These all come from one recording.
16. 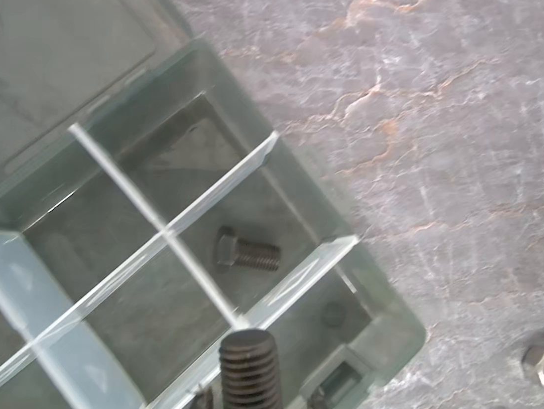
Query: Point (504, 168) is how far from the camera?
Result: 255 mm.
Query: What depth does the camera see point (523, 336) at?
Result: 240 mm.
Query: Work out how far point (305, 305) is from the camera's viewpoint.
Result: 215 mm.
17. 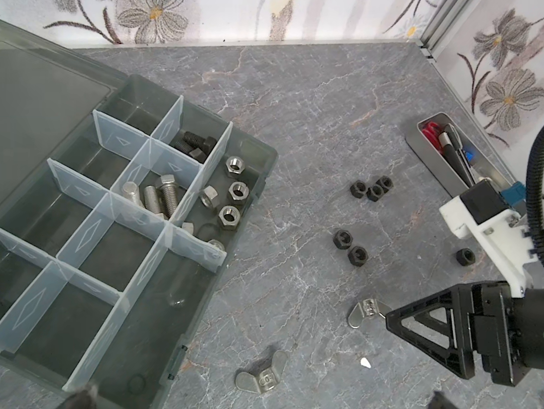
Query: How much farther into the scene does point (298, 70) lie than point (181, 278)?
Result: 222 mm.
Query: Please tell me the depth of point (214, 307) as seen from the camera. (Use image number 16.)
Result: 205 mm.
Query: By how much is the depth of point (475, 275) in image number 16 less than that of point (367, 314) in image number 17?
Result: 137 mm.
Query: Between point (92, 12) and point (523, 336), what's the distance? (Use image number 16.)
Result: 359 mm.
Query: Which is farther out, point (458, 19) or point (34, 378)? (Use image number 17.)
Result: Point (458, 19).
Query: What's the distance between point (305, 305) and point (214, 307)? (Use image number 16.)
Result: 59 mm.
